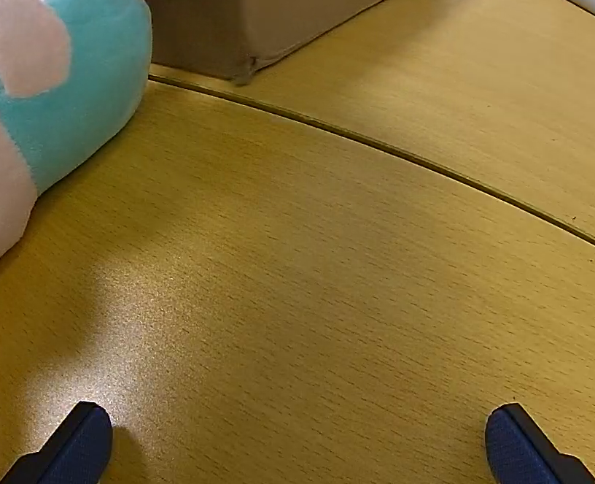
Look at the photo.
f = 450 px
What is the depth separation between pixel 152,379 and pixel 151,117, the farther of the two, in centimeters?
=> That's about 8.8 centimeters.
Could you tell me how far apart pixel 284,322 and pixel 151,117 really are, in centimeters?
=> Roughly 13.4 centimeters.
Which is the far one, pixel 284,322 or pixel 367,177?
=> Pixel 367,177, by depth.
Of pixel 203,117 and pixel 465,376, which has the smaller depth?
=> Pixel 465,376 is the nearer one.
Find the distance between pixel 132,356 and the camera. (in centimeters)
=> 12.7 centimeters or so.
